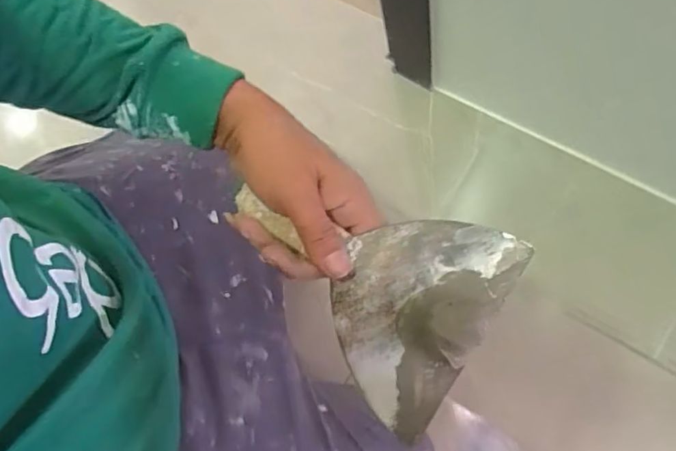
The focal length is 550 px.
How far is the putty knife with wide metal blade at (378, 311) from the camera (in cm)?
36.5
